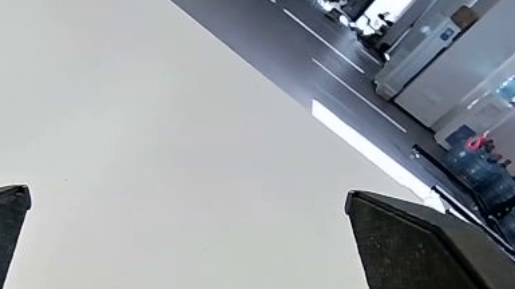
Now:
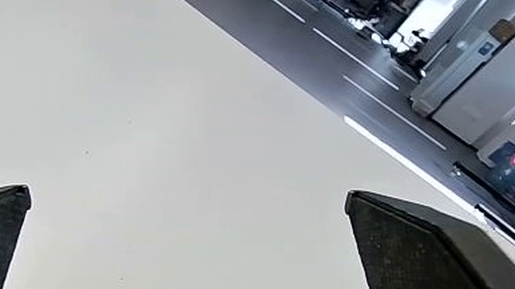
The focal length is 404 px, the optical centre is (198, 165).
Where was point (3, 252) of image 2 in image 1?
on the gripper
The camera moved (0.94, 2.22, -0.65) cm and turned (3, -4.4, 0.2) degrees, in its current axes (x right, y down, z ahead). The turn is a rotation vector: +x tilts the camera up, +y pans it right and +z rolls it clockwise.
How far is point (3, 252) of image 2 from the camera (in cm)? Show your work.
Match in image 1: it moves with the camera, so can't triangulate
Depth by eye ≈ 8.9 cm
